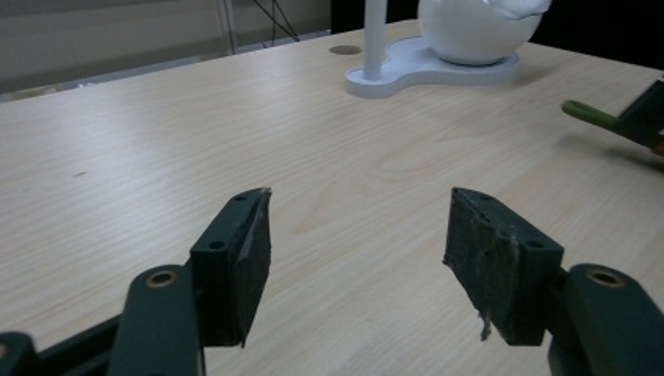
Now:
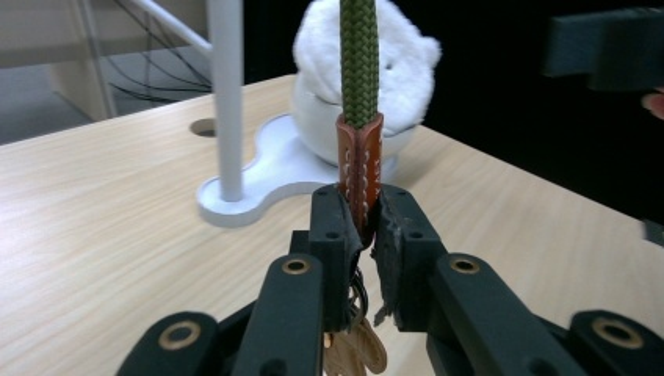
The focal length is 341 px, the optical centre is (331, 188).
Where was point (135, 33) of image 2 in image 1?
[263, 25]
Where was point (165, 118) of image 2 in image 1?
[307, 47]
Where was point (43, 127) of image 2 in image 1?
hidden
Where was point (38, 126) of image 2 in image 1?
hidden
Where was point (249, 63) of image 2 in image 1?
hidden
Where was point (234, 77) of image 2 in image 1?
out of view
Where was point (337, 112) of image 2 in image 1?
out of view
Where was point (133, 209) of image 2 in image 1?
[297, 88]
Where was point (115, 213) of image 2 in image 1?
[285, 90]
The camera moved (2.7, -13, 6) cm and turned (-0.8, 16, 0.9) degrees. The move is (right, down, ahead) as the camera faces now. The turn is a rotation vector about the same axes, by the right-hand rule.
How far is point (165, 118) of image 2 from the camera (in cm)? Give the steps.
In image 1: (307, 47)
Lens distortion: small
Without the rotation = (307, 47) rotated by (0.8, -16, -0.9) degrees = (204, 33)
Parallax in y = 33 - 118 = -85 px
Pixels from centre = 33 - 188 = -155 px
Depth = (focal length × move down - pixels from centre × move ahead) / parallax = (341 × (-13) - (-155) × 6) / (-85) = (-4433 - (-930)) / (-85) = -3503 / (-85) = 41.2 cm
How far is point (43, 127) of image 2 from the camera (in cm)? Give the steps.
In image 1: hidden, so can't triangulate
Depth by eye ≈ 138.4 cm
